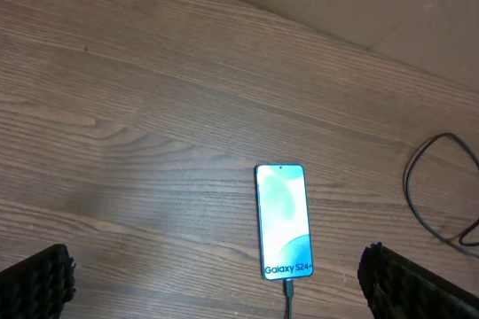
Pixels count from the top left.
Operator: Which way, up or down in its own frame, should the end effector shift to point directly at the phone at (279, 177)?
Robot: down
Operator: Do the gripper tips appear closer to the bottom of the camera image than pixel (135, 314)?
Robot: no
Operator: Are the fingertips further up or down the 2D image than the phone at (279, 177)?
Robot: down
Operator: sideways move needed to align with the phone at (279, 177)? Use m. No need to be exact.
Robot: right 0.10 metres
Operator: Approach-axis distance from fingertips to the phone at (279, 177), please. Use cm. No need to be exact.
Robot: about 29 centimetres
